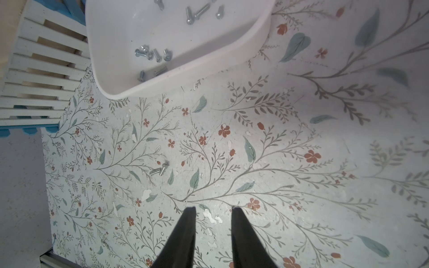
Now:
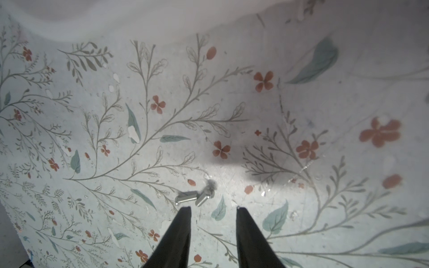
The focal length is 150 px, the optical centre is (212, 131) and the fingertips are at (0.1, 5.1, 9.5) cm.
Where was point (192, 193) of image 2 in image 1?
[159, 169]
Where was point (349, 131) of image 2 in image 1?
[214, 131]
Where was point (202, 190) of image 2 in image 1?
[163, 166]
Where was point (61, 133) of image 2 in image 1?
[98, 140]
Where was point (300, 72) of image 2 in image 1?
[196, 108]
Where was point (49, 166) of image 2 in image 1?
[86, 161]
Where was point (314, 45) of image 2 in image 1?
[199, 98]
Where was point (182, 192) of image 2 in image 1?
[154, 169]
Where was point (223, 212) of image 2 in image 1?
[173, 178]
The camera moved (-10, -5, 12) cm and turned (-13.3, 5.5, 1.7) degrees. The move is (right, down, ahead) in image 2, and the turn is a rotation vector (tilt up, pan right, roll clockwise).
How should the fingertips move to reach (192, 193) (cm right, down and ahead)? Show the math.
Same point in image 1: (159, 169)
Lens distortion: small
Without the rotation = (159, 169) rotated by (13.3, -5.5, -1.7) degrees = (145, 136)
Shift in y = 136 - 193 = -57 px
Pixels from centre = 136 - 131 = 5 px
Depth = (focal length × move down - pixels from centre × move ahead) / shift = (150 × (-5) - 5 × 12) / (-57) = (-750 - 60) / (-57) = -810 / (-57) = 14.2 cm
Right of the camera ≈ -1.9 cm
Down from the camera ≈ 5.5 cm
Offset = (right, down, depth) - fingertips = (-1.9, 5.5, 14.2) - (0.1, 5.1, 9.5) = (-2.0, 0.4, 4.7) cm
Between the fingers? no
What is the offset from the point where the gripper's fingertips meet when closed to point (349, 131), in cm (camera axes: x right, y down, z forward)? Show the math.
Same point in image 1: (214, 131)
Lens distortion: small
Without the rotation = (214, 131) rotated by (13.3, -5.5, -1.7) degrees = (199, 96)
Shift in x = 199 - 349 = -150 px
Pixels from centre = 199 - 212 = -13 px
Depth = (focal length × move right - pixels from centre × move ahead) / shift = (150 × (-10) - (-13) × 12) / (-150) = (-1500 - (-156)) / (-150) = -1344 / (-150) = 9.0 cm
Right of the camera = (x - centre x) × depth / focal length = (349 - 212) × 9.0 / 150 = 8.2 cm
Down from the camera = (y - centre y) × depth / focal length = (131 - 131) × 9.0 / 150 = 0.0 cm
Offset = (right, down, depth) - fingertips = (8.2, 0.0, 9.0) - (0.1, 5.1, 9.5) = (8.1, -5.1, -0.5) cm
Between the fingers? no
